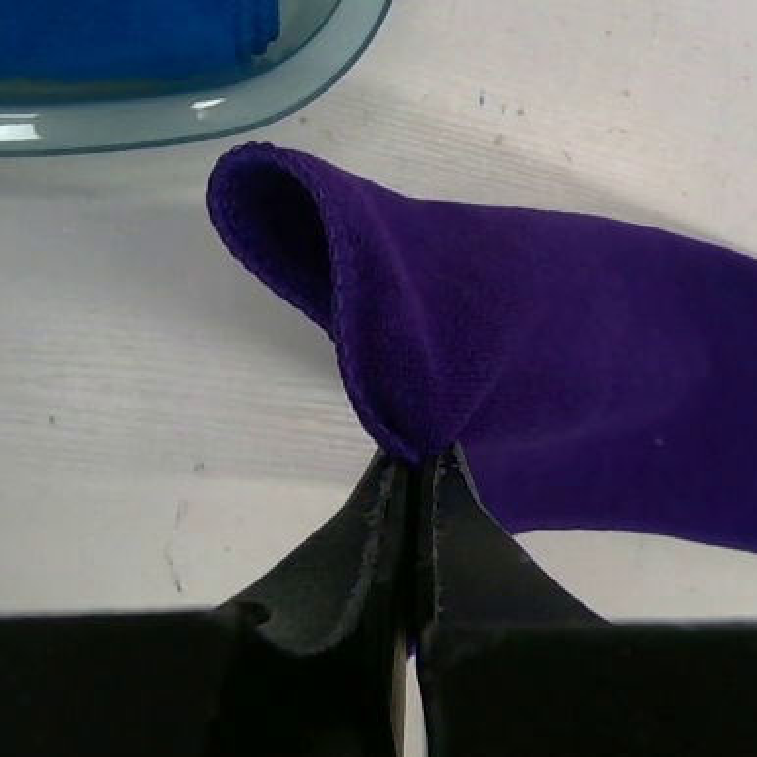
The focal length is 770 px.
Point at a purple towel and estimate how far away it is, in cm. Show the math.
Location: (632, 377)
Edge pixels: (603, 528), (667, 233)
Size in pixels = sqrt((667 - 603)^2 + (528 - 233)^2) = 302 px
Actual size: about 14.8 cm
Depth = focal length * actual size / size in pixels = 770 * 14.8 / 302 = 37.7 cm
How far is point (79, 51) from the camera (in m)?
0.23
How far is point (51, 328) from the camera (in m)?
0.30
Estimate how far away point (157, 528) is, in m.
0.33
